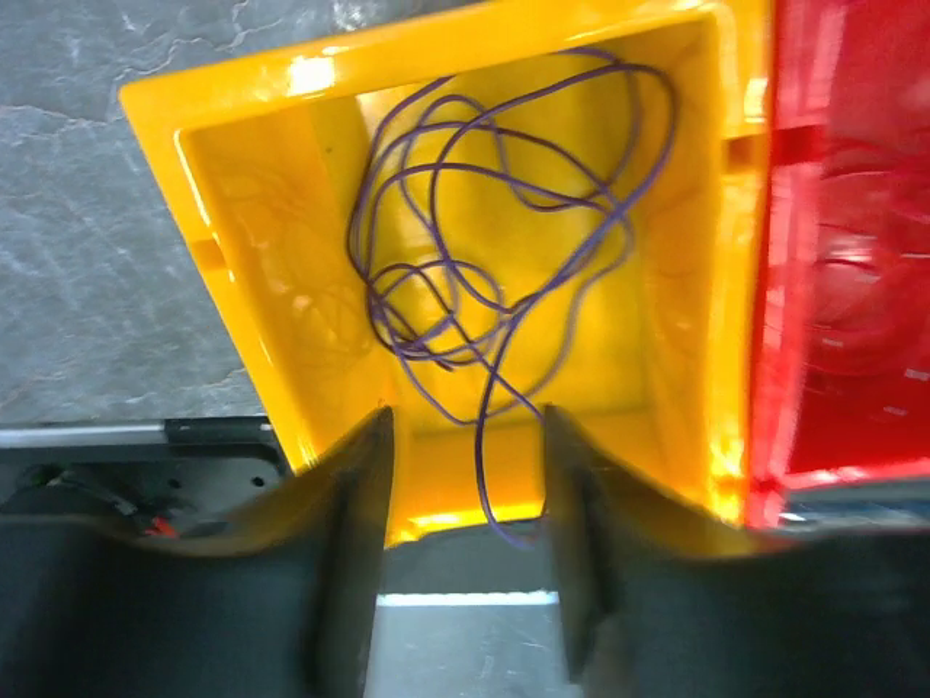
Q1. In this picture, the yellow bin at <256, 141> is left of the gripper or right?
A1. Left, I think.

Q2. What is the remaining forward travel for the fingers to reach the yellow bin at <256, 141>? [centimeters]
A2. Around 4.4 centimeters forward.

